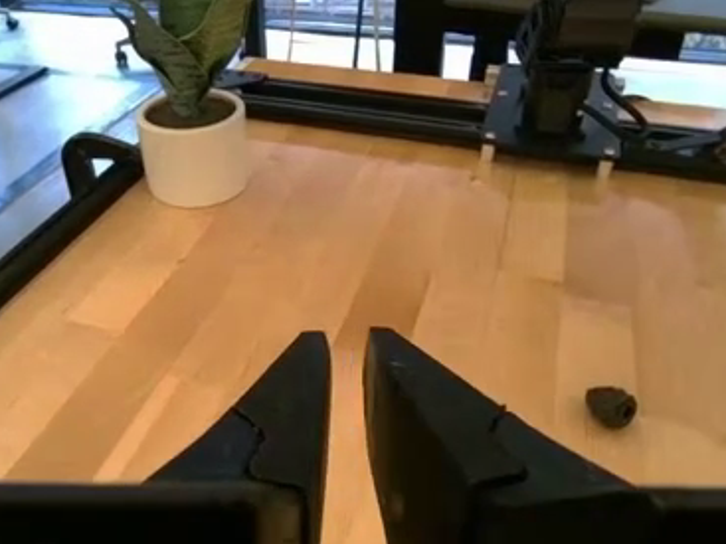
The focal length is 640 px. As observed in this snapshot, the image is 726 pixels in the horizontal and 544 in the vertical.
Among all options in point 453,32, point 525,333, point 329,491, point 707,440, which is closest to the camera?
point 329,491

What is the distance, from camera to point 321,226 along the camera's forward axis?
53.9cm

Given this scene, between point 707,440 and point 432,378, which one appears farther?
point 707,440

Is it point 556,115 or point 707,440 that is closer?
point 707,440

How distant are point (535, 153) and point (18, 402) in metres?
0.485

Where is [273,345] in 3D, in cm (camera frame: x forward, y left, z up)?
(42.5, 6.1, -4.9)

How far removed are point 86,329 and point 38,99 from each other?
2.793 meters

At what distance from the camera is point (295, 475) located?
0.200 feet

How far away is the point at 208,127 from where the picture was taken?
51.5 centimetres

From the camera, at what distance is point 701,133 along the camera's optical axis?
0.651 m

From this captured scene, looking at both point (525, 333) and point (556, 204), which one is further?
point (556, 204)

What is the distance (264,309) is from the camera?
45.4 cm

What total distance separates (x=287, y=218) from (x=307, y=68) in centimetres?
34.0

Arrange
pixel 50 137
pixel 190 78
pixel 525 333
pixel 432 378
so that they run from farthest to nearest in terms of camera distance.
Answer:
pixel 50 137, pixel 190 78, pixel 525 333, pixel 432 378

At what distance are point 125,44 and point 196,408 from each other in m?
3.368

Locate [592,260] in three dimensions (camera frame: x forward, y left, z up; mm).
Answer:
(517, -174, 10)

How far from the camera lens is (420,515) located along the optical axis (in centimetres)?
7.7

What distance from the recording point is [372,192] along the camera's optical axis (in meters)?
0.582

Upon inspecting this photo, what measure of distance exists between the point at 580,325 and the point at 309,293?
0.618 ft

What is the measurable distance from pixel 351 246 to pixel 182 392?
0.624 ft

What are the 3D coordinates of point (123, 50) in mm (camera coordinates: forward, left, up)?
(3241, 1275, 1179)

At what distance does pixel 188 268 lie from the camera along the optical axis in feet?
1.597

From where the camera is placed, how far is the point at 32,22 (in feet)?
11.723
